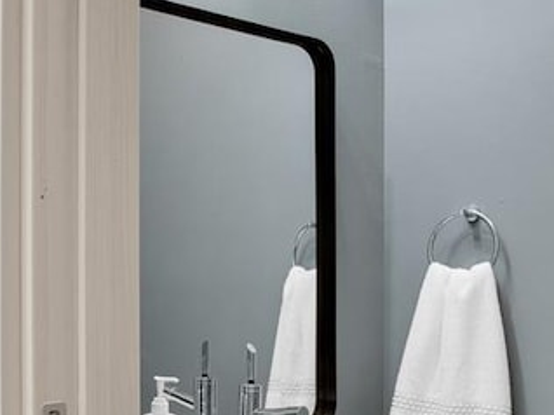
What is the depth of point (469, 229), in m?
1.840
